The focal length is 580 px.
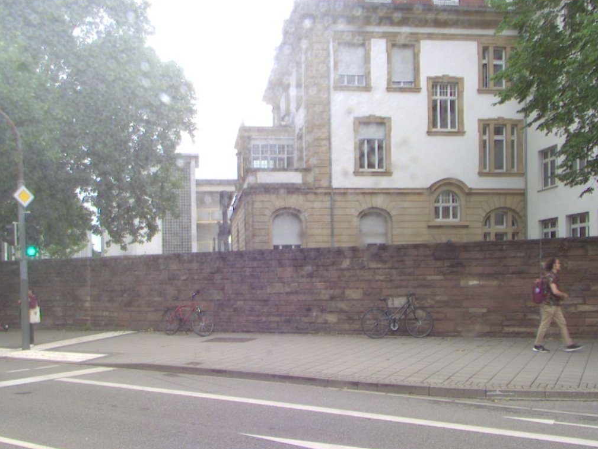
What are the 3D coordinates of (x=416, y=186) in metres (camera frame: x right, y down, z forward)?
(6.26, -1.88, 32.20)

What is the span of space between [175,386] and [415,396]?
3712mm

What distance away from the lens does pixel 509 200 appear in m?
32.9

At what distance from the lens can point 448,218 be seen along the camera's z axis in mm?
34837

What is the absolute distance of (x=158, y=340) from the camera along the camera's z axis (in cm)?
1509

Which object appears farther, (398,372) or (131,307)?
(131,307)

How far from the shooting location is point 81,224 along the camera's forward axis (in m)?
26.9

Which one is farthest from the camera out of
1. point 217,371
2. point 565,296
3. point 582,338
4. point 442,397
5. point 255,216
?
point 255,216

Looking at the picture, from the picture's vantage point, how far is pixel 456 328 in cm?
1445

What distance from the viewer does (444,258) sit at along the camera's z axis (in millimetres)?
14658

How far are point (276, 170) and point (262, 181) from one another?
93cm

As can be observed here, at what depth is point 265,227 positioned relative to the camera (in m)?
30.5

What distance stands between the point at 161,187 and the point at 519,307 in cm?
1841

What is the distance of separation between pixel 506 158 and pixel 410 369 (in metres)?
25.8

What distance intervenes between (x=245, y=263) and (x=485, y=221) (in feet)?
65.9

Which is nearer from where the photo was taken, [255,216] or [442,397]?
[442,397]

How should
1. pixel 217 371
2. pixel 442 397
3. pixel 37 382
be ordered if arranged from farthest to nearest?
pixel 217 371
pixel 37 382
pixel 442 397

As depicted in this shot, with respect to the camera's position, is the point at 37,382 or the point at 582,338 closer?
the point at 37,382

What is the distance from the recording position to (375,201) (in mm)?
31585

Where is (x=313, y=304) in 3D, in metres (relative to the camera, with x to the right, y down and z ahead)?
(0.38, 2.07, 15.66)

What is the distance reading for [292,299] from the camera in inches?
624

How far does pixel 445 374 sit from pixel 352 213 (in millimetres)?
21982

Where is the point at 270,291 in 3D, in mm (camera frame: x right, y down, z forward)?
(-797, 1790, 16066)
